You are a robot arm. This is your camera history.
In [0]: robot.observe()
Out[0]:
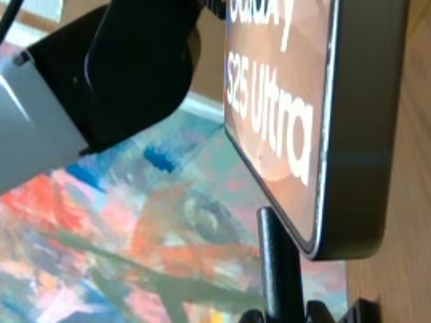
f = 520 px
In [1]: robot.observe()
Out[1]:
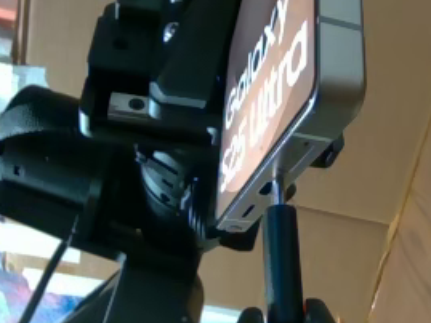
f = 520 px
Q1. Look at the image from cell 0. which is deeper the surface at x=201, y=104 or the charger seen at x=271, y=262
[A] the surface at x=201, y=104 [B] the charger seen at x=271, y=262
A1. A

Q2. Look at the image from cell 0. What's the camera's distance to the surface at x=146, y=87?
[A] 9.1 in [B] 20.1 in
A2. A

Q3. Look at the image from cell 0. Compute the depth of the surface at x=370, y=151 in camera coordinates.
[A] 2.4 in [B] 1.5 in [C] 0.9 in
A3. A

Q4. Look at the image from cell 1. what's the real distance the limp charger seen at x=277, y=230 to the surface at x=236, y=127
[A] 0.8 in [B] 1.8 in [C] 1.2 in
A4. B

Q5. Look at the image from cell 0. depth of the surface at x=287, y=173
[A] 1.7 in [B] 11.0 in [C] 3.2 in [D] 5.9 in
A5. C

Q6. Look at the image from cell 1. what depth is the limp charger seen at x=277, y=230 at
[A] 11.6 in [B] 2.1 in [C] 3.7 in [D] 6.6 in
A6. C

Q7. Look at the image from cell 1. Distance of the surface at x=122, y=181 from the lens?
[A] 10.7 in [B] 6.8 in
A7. A

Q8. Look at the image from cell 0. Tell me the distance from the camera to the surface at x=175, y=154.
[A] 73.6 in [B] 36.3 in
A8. B

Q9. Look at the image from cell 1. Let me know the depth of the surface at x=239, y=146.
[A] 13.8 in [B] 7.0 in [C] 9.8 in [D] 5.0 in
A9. D

